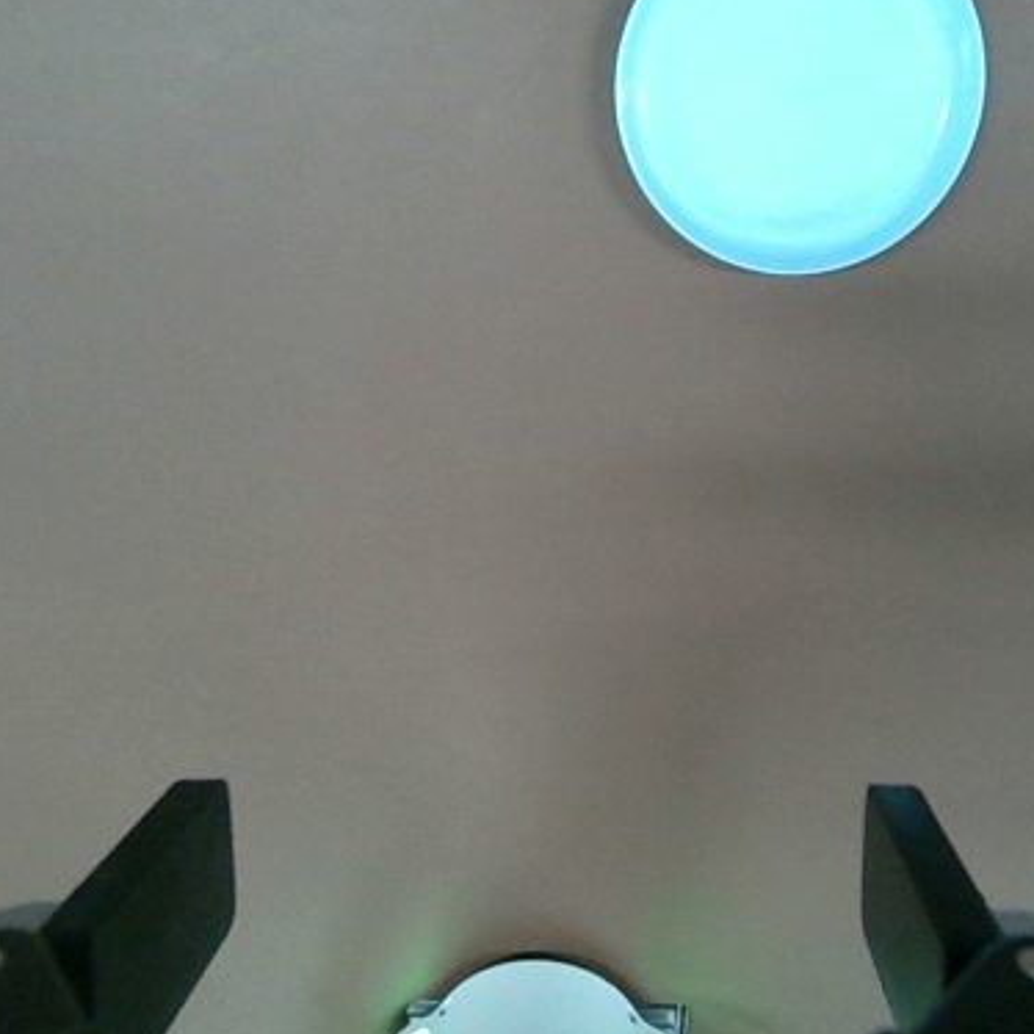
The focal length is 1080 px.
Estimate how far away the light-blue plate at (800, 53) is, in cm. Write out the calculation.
Real span ≈ 18.5 cm
Edge pixels: (617, 81), (985, 81)
Apparent span = 985 - 617 = 368 px
Depth = focal length · real span / apparent span = 1080 · 18.5 / 368 = 54.3 cm
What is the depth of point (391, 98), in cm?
55.3
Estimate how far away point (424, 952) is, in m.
0.703
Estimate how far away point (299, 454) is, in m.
0.607
